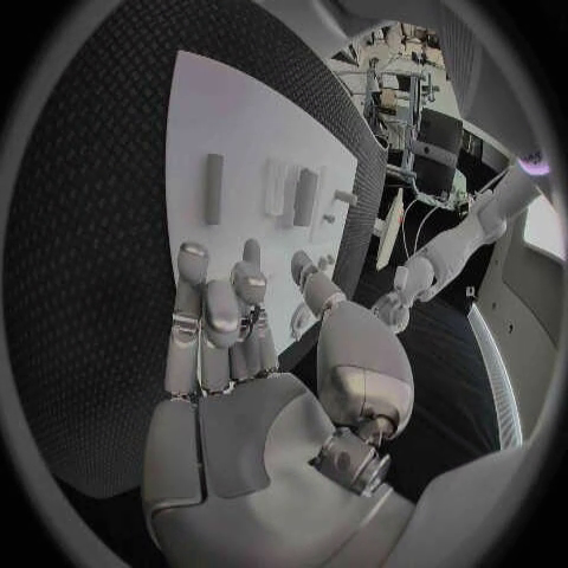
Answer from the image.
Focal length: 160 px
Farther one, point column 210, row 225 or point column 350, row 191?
point column 350, row 191
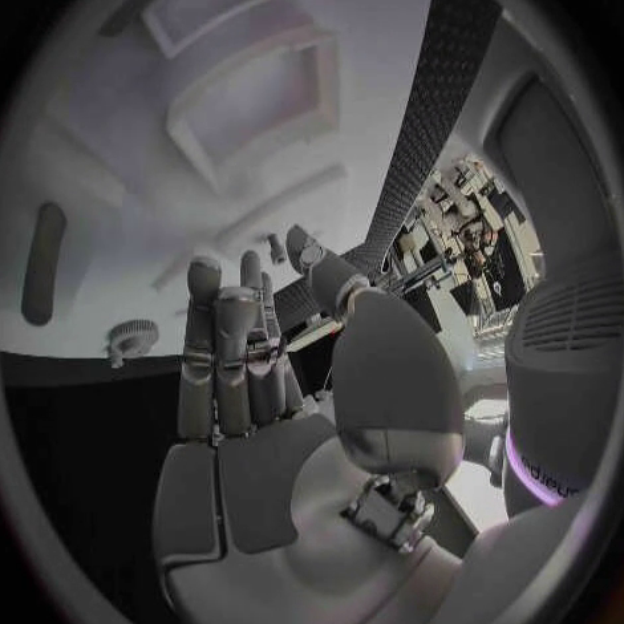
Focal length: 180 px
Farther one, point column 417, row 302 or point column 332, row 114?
point column 417, row 302
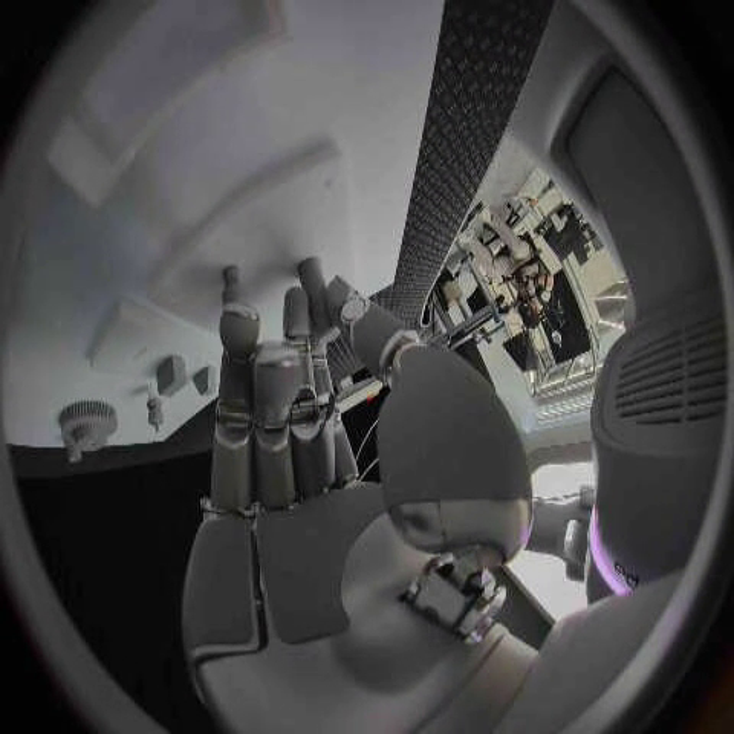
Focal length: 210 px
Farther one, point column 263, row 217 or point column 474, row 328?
point column 474, row 328
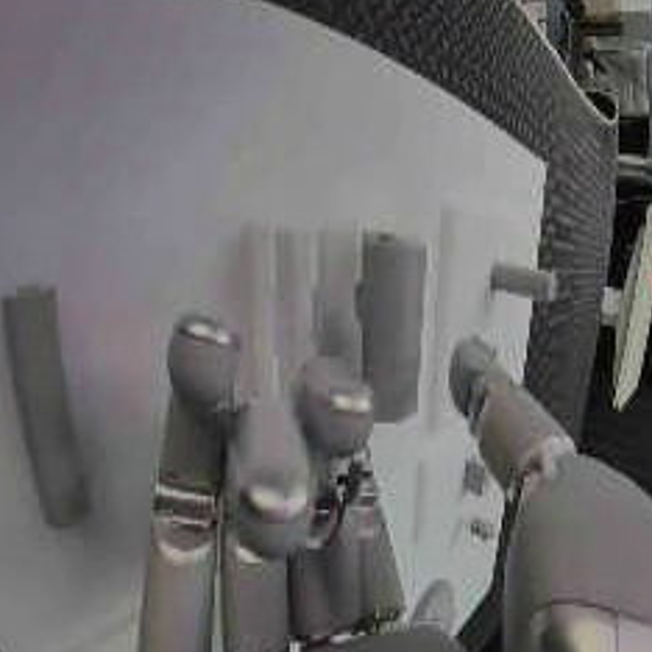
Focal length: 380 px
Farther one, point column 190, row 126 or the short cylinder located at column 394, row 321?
short cylinder located at column 394, row 321
